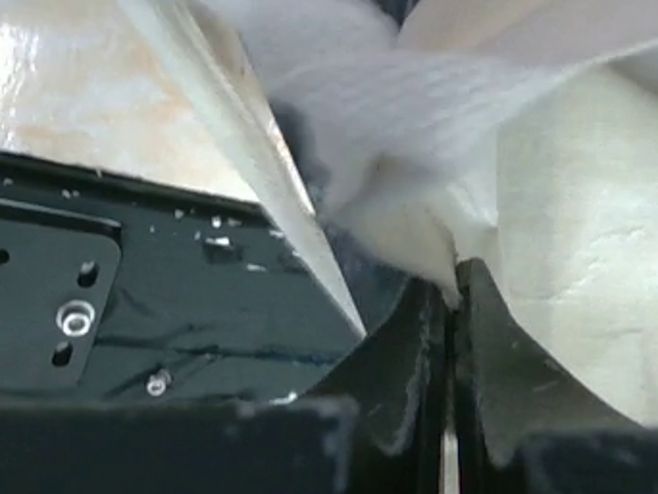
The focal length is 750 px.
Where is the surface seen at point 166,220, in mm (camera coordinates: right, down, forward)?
(-63, -11, 309)

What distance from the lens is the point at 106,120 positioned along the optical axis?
28.1 centimetres

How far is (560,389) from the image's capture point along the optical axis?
0.08 meters

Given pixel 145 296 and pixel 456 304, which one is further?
pixel 145 296

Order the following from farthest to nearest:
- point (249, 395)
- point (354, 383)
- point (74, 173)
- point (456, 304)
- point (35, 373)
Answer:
point (249, 395) > point (35, 373) > point (74, 173) > point (456, 304) > point (354, 383)

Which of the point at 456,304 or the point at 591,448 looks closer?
the point at 591,448

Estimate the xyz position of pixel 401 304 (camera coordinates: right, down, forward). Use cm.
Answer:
(1.1, 0.9, 11.6)

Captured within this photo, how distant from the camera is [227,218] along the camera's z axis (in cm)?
31.8

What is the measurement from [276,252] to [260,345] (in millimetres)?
45

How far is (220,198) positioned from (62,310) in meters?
0.07

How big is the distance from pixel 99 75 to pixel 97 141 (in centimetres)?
2.5

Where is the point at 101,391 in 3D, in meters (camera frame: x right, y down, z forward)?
(-0.091, 0.058, 0.329)

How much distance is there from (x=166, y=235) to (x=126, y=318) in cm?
3.8

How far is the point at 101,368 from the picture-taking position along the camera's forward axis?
0.33 m

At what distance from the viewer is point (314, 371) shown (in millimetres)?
368

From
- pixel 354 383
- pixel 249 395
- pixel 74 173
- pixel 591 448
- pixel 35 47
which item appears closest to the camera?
pixel 591 448

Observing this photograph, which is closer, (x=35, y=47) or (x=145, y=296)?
(x=35, y=47)

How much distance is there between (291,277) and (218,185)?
0.06m

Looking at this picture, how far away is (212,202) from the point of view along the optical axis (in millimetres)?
312

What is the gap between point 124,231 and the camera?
30.5 centimetres

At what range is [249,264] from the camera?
0.33 m

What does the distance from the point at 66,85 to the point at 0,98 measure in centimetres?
2.0

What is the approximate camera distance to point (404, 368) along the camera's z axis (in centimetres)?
9.1
